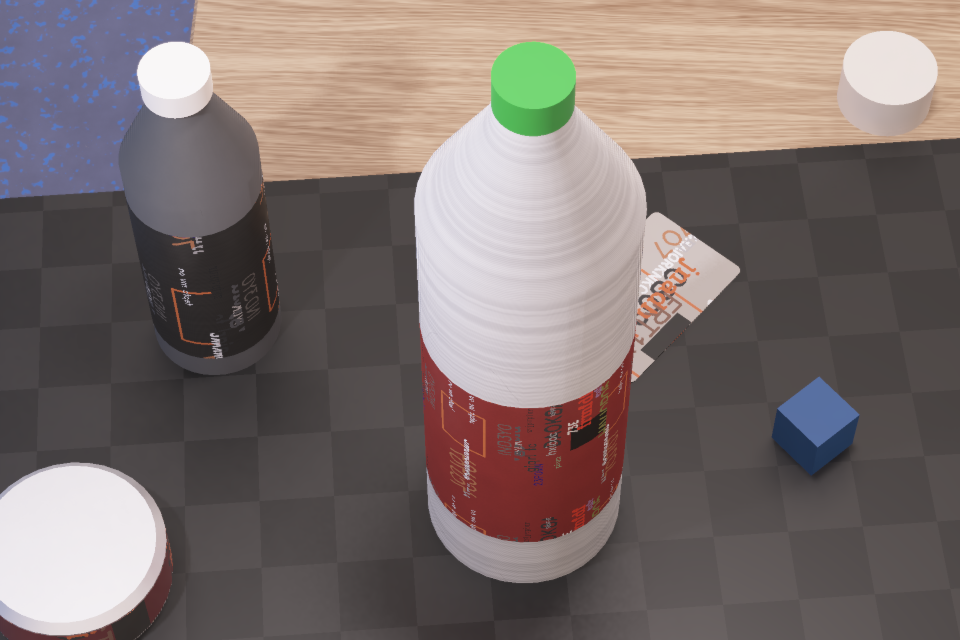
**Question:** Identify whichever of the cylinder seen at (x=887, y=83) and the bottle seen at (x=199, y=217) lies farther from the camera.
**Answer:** Probably the cylinder.

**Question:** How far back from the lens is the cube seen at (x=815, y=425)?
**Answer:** Its depth is about 110.7 cm.

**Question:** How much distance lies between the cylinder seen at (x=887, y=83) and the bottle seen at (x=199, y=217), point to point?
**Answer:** approx 37.2 cm

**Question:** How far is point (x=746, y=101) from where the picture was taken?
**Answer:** 124.1 cm or so.

